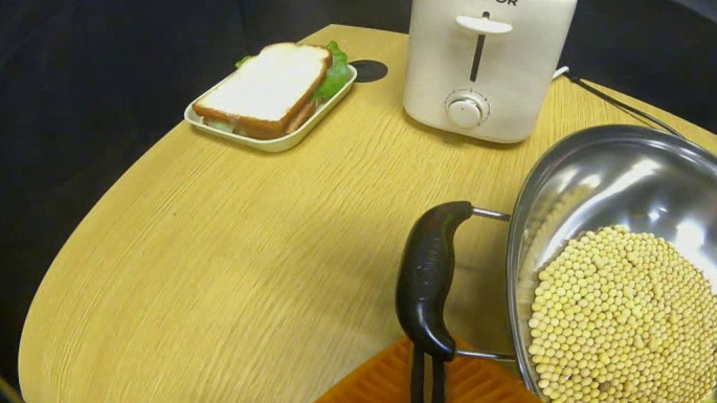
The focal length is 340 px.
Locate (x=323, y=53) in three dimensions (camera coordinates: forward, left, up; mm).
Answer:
(284, 39, 153)

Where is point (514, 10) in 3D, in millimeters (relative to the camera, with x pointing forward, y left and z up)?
(159, -88, 136)

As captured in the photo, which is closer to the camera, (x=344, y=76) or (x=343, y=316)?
(x=343, y=316)

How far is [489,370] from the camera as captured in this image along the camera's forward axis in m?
0.102

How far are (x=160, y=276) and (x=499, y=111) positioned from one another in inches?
10.81

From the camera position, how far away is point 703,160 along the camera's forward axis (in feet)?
0.492

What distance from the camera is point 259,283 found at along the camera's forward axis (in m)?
0.188

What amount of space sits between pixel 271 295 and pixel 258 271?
0.020 meters

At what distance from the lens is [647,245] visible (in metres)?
0.174

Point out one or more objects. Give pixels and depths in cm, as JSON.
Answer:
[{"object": "pot", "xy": [661, 295], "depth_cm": 14.6}]

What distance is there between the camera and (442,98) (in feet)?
0.772

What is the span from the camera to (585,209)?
188 millimetres

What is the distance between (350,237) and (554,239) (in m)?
0.130

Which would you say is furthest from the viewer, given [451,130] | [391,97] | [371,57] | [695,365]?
[371,57]

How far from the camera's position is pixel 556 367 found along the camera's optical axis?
0.442 feet

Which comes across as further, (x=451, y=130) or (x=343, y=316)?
(x=451, y=130)

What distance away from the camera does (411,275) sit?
12.3cm

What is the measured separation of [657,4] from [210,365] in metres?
0.675
